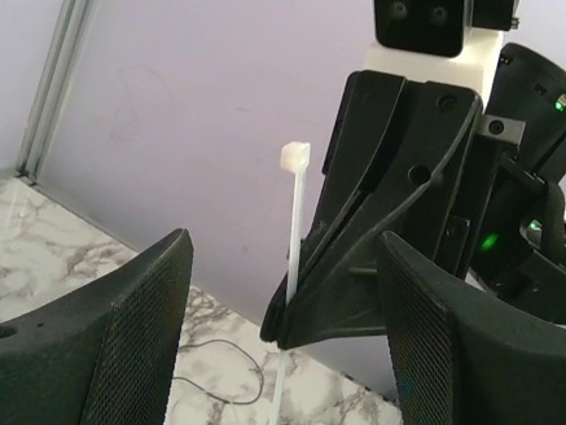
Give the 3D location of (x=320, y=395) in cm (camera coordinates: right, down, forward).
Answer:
(4.9, 24.0, 68.2)

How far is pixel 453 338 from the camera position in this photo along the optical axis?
0.266 feet

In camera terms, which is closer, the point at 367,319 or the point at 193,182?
the point at 367,319

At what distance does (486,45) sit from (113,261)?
0.64 meters

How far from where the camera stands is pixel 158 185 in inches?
33.13

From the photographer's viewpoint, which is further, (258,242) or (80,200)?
(80,200)

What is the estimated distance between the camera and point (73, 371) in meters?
0.07

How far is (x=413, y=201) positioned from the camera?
186 millimetres

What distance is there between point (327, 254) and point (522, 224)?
155mm

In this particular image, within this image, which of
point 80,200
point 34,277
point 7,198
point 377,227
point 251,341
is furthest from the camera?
point 80,200

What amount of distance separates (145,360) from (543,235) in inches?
9.51

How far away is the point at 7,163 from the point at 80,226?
208 mm

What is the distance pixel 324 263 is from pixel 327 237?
0.040 ft

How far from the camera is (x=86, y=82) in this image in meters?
0.83

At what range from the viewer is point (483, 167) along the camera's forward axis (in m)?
0.21

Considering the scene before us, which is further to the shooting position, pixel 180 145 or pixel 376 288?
pixel 180 145

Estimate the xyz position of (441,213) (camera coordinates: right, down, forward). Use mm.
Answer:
(62, 0, 199)

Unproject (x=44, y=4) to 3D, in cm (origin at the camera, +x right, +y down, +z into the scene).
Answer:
(-36.4, -31.7, 75.4)

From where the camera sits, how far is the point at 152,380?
111 millimetres

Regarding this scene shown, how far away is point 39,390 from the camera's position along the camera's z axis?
62mm

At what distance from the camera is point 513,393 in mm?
61

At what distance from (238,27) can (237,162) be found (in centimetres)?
20.3

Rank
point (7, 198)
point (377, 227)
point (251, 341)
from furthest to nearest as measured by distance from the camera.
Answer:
point (7, 198) → point (251, 341) → point (377, 227)
